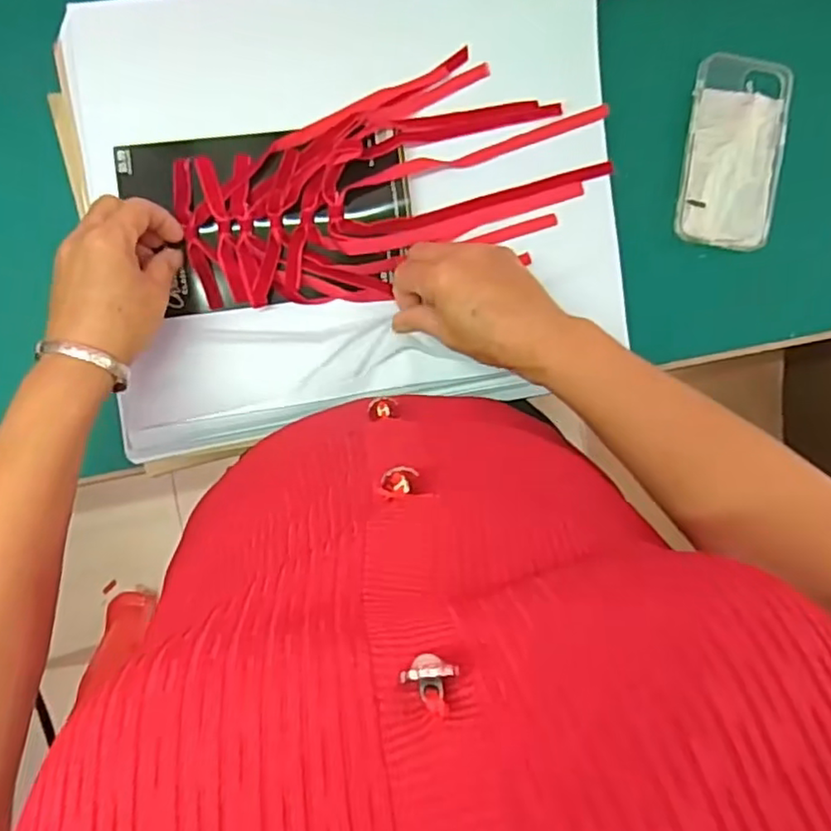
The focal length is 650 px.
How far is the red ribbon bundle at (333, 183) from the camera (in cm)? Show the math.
Edges: (187, 266), (604, 105)
Real size ~ 32.0 cm
Apparent size = sqrt((604 - 187)**2 + (266 - 105)**2) = 447 px
Distance = focal length * real size / apparent size = 650 * 32.0 / 447 = 46.5 cm
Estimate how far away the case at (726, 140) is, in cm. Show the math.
Edges: (748, 57), (720, 249)
Real size ~ 15.6 cm
Apparent size = sqrt((748 - 720)**2 + (249 - 57)**2) = 194 px
Distance = focal length * real size / apparent size = 650 * 15.6 / 194 = 52.3 cm
